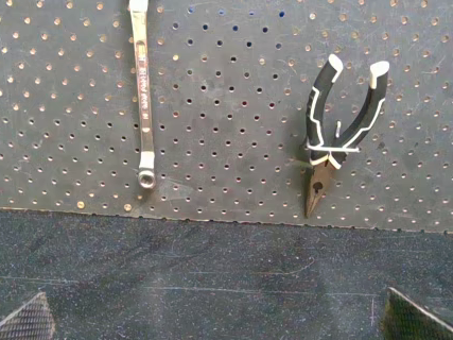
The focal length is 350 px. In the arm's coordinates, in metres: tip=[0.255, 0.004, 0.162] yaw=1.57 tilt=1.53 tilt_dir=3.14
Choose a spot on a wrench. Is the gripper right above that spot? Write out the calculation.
Wrench: pixel (141, 87)
Spot straight below the gripper: below the picture
Gap right in the picture: about -0.075 m
Gap up in the picture: about 0.241 m
Picture right, in the arm's axes = (cos(yaw), sin(yaw)) = (cos(1.57), sin(1.57)) = (0.001, 1.000)
Picture up, in the arm's axes = (-sin(yaw), cos(yaw)) = (-1.000, 0.001)
Move = gap right * picture right + gap up * picture up = -0.075 * (0.001, 1.000) + 0.241 * (-1.000, 0.001) = (-0.241, -0.075) m
Target = tip + move = (0.255, 0.004) + (-0.241, -0.075) = (0.014, -0.071) m
Length of the move = sqrt((-0.241)^2 + (-0.075)^2) = 0.252 m
Lined up (within 0.02 m)? 0.252 >= 0.02, so no
